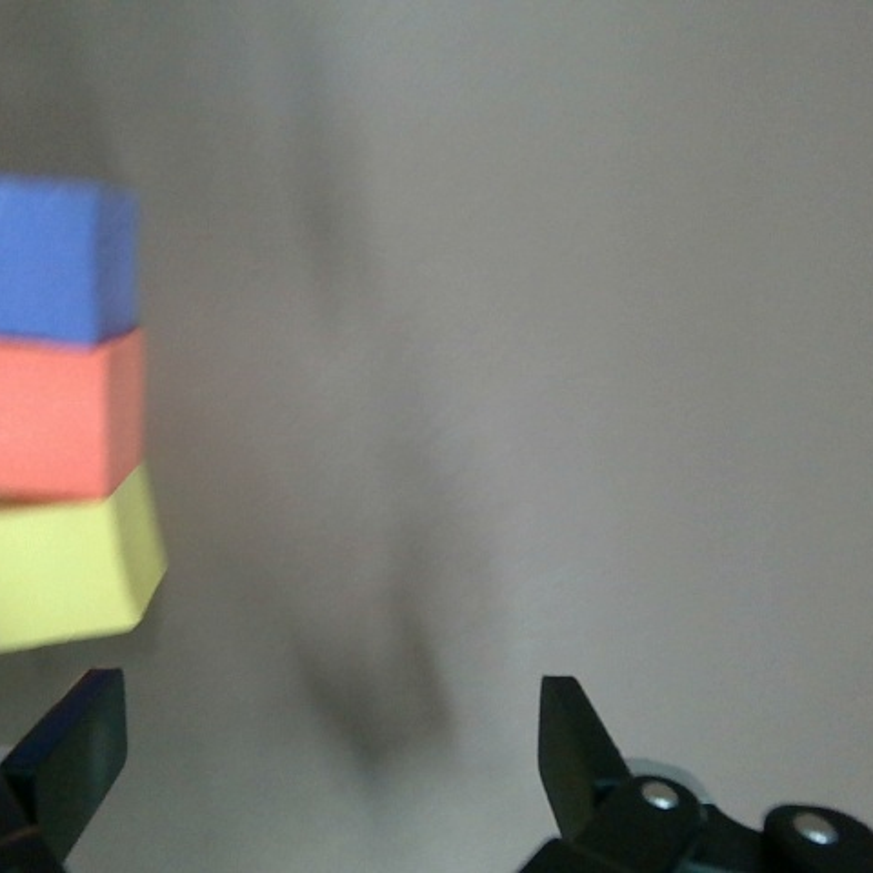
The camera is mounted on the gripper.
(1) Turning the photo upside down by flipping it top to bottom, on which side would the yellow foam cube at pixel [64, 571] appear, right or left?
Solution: left
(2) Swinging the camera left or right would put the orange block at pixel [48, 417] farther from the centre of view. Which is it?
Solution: right
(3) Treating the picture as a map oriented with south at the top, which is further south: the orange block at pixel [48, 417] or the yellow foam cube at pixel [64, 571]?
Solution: the orange block
